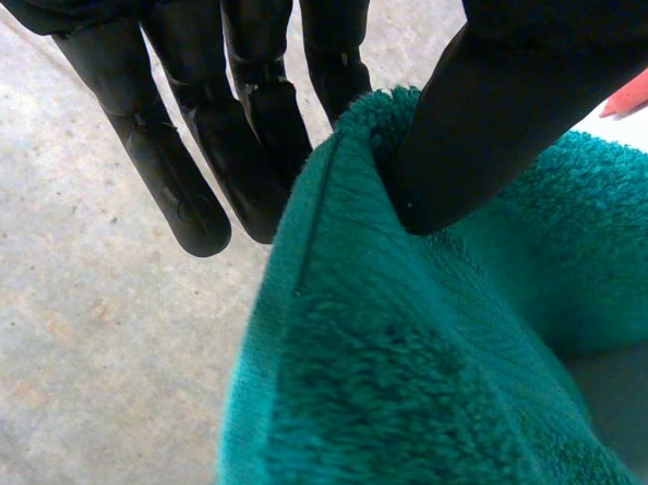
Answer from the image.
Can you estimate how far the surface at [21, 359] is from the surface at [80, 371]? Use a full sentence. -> The vector from the surface at [80, 371] to the surface at [21, 359] has a length of 0.080 m.
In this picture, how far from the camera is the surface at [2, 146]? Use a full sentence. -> From where the picture was taken, the surface at [2, 146] is about 0.636 m away.
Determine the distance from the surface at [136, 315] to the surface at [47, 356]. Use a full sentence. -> A straight line from the surface at [136, 315] to the surface at [47, 356] would be 0.133 m long.
